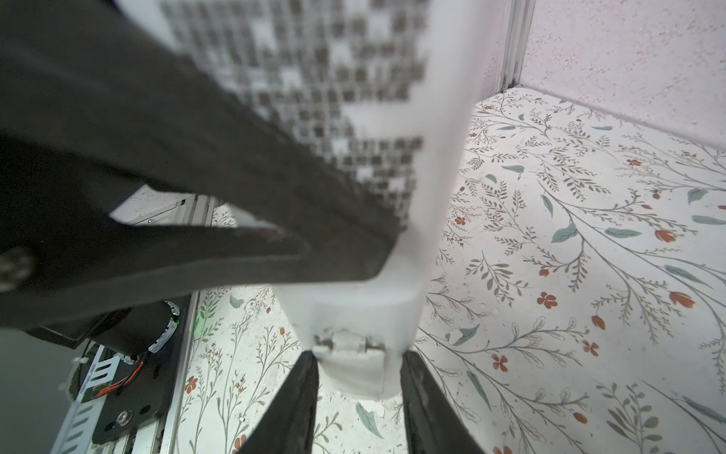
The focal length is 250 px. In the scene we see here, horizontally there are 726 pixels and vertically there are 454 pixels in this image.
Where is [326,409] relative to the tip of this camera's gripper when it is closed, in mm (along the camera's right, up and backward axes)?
(-29, -109, -134)

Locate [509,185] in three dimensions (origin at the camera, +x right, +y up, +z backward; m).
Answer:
(0.216, 0.048, -0.367)

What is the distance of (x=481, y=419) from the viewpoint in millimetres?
201

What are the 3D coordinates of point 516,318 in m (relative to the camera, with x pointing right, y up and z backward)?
(0.151, -0.089, -0.245)

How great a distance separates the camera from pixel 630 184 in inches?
12.59

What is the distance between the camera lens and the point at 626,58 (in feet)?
1.365

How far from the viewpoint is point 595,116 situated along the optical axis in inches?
16.93

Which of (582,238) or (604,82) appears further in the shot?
(604,82)

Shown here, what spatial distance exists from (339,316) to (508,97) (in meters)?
0.625

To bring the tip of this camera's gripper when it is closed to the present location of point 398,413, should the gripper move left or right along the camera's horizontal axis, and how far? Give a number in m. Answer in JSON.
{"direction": "right", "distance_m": 0.033}

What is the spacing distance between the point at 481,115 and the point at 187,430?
0.626m

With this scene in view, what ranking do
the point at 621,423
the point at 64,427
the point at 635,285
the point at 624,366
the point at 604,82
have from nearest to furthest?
the point at 621,423, the point at 624,366, the point at 635,285, the point at 64,427, the point at 604,82

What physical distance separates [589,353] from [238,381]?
1.074 ft

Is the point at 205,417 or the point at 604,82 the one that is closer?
the point at 205,417

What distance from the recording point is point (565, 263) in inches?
10.66

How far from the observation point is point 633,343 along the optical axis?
21.2 cm

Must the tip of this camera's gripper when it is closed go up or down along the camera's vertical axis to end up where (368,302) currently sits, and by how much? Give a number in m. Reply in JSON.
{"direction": "up", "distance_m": 0.030}

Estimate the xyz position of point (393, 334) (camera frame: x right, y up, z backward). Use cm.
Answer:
(1.0, -3.4, -8.0)

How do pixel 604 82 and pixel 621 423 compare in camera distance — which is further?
pixel 604 82

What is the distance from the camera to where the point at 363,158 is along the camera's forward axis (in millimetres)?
39

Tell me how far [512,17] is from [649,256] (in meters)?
0.532

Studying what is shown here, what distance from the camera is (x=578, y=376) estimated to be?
20.6 centimetres

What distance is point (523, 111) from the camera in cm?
49.0

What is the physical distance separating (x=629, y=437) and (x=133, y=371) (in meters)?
0.458

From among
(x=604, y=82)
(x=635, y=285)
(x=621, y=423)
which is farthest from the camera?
(x=604, y=82)

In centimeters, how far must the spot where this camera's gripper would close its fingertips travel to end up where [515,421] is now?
18.4

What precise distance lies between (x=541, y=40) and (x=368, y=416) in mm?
713
